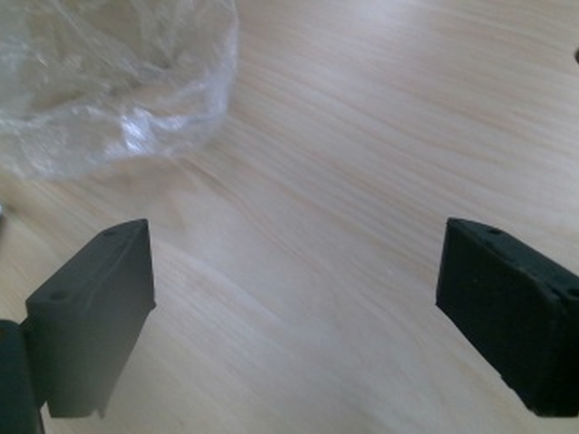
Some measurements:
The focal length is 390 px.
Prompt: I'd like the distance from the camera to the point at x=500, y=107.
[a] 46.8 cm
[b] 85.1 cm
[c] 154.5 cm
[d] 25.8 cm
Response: d

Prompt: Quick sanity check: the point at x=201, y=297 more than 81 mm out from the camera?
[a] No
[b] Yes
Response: b

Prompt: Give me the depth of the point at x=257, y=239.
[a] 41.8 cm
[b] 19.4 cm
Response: b

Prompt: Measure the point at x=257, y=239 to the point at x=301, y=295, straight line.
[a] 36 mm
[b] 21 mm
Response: a

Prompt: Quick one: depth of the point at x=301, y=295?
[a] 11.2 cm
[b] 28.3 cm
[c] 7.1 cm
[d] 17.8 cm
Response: d

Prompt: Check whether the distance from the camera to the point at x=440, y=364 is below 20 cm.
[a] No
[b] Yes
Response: b

